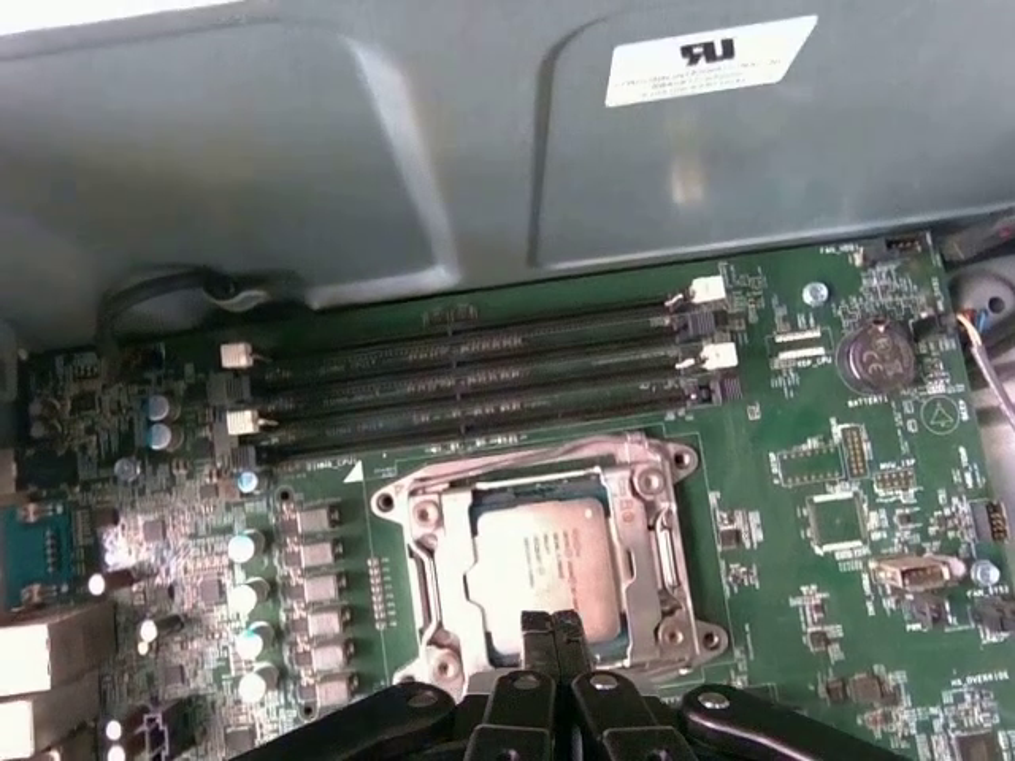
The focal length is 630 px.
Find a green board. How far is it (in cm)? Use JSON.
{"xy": [823, 462], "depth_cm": 19.8}
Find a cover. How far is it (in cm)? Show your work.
Location: (644, 546)
Edges: (411, 586), (680, 546)
Span in pixels = √((680 − 411)² + (586 − 546)²) = 272 px
Physical span ≈ 8.3 cm
Distance from the camera = focal length × physical span / span in pixels = 630 × 8.3 / 272 = 19.2 cm
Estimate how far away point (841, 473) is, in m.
0.197
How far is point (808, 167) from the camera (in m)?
0.147
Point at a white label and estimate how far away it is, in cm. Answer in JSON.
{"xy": [712, 62], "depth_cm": 9.8}
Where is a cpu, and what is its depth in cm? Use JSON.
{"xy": [543, 563], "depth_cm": 18.7}
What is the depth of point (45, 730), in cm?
17.1
